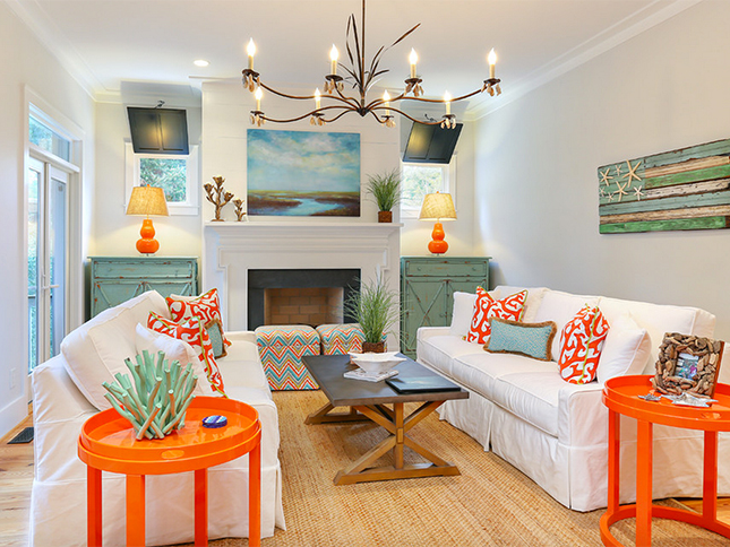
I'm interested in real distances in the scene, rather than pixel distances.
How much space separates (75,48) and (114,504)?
154 inches

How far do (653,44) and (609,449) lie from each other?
2921 millimetres

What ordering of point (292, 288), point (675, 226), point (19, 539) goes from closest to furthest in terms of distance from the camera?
point (19, 539) < point (675, 226) < point (292, 288)

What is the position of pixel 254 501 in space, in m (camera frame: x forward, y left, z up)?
(1.85, 0.36, -0.74)

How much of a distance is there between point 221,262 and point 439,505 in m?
3.59

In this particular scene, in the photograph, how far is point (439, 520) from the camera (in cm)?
242

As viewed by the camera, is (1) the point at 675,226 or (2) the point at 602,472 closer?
(2) the point at 602,472

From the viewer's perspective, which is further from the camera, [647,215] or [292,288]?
[292,288]

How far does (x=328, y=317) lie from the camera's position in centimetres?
611

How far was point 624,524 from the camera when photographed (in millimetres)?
2374

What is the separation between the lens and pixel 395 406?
2.89m

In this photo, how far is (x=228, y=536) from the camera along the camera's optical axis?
2.27 m

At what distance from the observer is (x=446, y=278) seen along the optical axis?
604 centimetres

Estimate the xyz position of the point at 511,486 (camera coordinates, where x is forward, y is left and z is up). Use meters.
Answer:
(2.79, -0.72, -1.05)

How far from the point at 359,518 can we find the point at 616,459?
110 centimetres

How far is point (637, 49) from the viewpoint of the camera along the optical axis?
4018 millimetres

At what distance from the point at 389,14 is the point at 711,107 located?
2.14 m

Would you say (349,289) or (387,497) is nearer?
(387,497)

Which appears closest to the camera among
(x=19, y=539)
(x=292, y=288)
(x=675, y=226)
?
(x=19, y=539)

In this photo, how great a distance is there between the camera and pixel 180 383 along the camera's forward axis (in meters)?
1.83

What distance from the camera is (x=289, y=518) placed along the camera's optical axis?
96.6 inches

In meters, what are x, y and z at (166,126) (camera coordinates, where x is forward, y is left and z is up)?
(5.87, 2.03, 1.51)

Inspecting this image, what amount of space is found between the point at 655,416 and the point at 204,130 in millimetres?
4768
